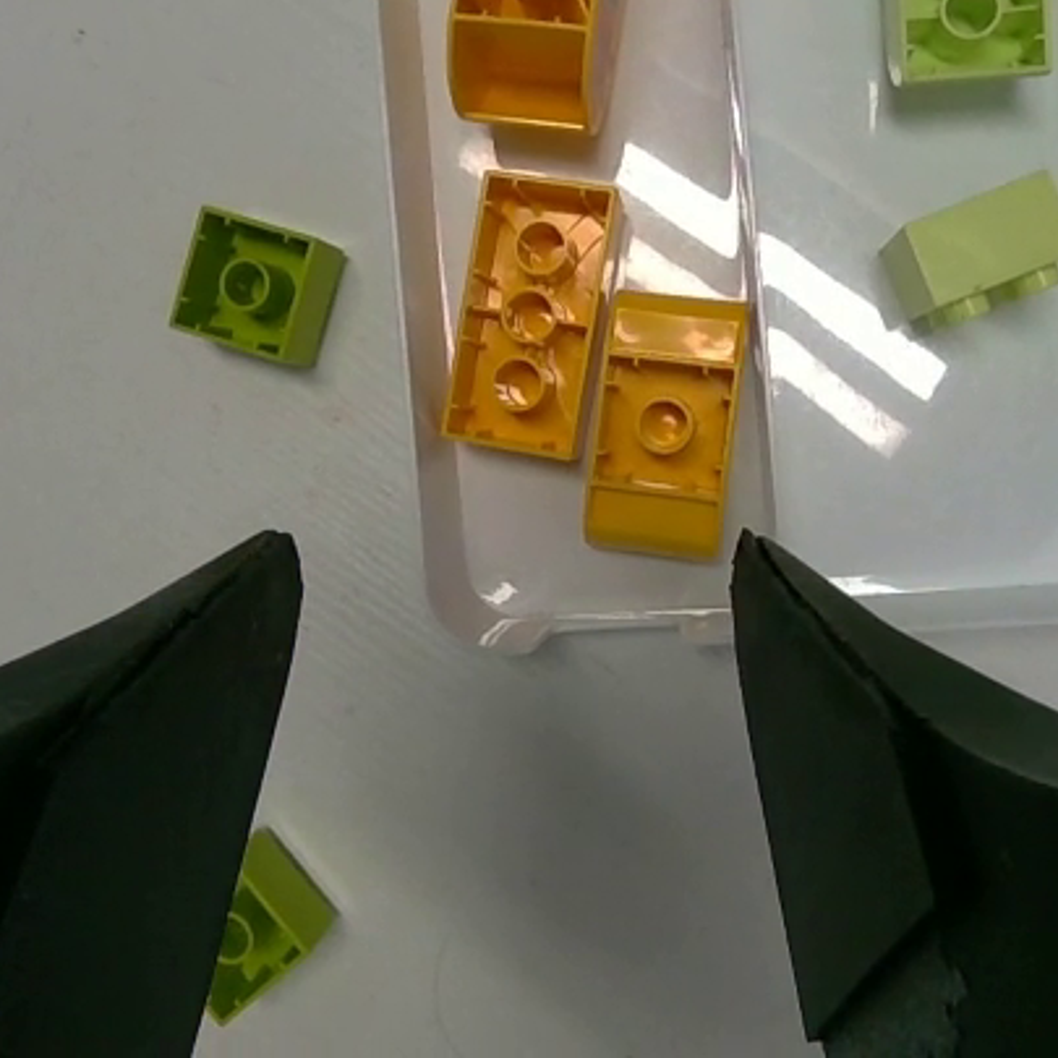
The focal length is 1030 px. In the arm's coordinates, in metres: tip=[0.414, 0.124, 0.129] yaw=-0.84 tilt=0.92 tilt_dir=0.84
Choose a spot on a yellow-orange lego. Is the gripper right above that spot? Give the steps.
Yellow-orange lego: pixel (675, 346)
Going straight down, the gripper lands at: (586, 528)
Offset right in the picture ≈ 0.021 m
Offset up in the picture ≈ 0.043 m
Picture right, in the arm's axes = (cos(yaw), sin(yaw)) = (cos(-0.84), sin(-0.84)) = (0.667, -0.745)
Picture up, in the arm's axes = (-sin(yaw), cos(yaw)) = (0.745, 0.667)
Move = offset right × picture right + offset up × picture up = 0.021 × (0.667, -0.745) + 0.043 × (0.745, 0.667) = (0.046, 0.013) m
Goal = tip + move = (0.414, 0.124) + (0.046, 0.013) = (0.460, 0.137) m
Distance to move = √(0.046² + 0.013²) = 0.048 m
Lined up (within 0.02 m)? 0.048 ≥ 0.02, so no
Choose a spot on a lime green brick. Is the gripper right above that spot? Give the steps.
Lime green brick: pixel (988, 249)
Going straight down, the gripper lands at: (586, 528)
Offset right in the picture ≈ 0.087 m
Offset up in the picture ≈ 0.061 m
Picture right, in the arm's axes = (cos(yaw), sin(yaw)) = (cos(-0.84), sin(-0.84)) = (0.667, -0.745)
Picture up, in the arm's axes = (-sin(yaw), cos(yaw)) = (0.745, 0.667)
Move = offset right × picture right + offset up × picture up = 0.087 × (0.667, -0.745) + 0.061 × (0.745, 0.667) = (0.103, -0.024) m
Goal = tip + move = (0.414, 0.124) + (0.103, -0.024) = (0.517, 0.100) m
Distance to move = √(0.103² + (-0.024)²) = 0.106 m
Lined up (within 0.02 m)? 0.106 ≥ 0.02, so no
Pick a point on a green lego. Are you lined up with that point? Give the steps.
Green lego: pixel (257, 286)
Going straight down, the gripper lands at: (586, 528)
Offset right in the picture ≈ -0.087 m
Offset up in the picture ≈ 0.060 m
Picture right, in the arm's axes = (cos(yaw), sin(yaw)) = (cos(-0.84), sin(-0.84)) = (0.667, -0.745)
Picture up, in the arm's axes = (-sin(yaw), cos(yaw)) = (0.745, 0.667)
Move = offset right × picture right + offset up × picture up = -0.087 × (0.667, -0.745) + 0.060 × (0.745, 0.667) = (-0.013, 0.105) m
Goal = tip + move = (0.414, 0.124) + (-0.013, 0.105) = (0.401, 0.229) m
Distance to move = √((-0.013)² + 0.105²) = 0.106 m
Lined up (within 0.02 m)? 0.106 ≥ 0.02, so no
